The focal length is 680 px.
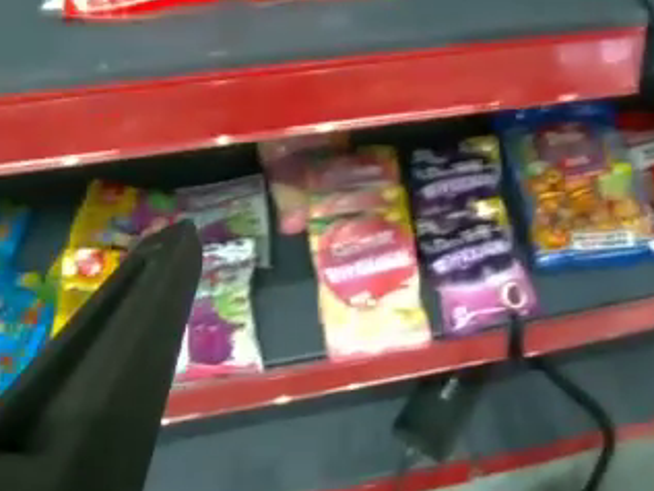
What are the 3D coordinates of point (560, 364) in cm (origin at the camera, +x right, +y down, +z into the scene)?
(39.8, 20.4, 109.6)

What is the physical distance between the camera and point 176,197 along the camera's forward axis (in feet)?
2.711

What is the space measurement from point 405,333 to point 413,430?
358 mm

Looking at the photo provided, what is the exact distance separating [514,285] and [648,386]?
1.719ft

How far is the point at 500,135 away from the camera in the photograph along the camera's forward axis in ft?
2.703

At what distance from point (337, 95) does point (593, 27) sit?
154 millimetres

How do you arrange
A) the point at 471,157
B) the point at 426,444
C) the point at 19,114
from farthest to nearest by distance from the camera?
the point at 426,444 > the point at 471,157 > the point at 19,114

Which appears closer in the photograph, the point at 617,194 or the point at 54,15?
the point at 54,15

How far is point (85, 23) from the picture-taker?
0.392 meters

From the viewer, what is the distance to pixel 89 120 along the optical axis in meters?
0.378

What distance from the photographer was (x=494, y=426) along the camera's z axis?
1057 millimetres

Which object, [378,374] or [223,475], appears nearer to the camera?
[378,374]

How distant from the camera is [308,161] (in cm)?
83.2

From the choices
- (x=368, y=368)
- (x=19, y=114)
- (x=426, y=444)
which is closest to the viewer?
(x=19, y=114)

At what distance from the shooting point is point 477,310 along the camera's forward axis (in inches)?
28.32

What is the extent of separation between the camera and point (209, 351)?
2.326 ft

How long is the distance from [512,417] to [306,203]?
0.537m

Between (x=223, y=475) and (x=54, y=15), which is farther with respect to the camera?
(x=223, y=475)

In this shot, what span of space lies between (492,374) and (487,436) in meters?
0.100

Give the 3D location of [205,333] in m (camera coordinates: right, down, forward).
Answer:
(-0.123, 0.093, 0.716)

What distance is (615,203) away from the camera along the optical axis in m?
0.764

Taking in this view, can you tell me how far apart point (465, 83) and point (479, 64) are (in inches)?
0.52

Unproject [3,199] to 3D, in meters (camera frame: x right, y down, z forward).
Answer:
(-0.366, -0.051, 0.830)
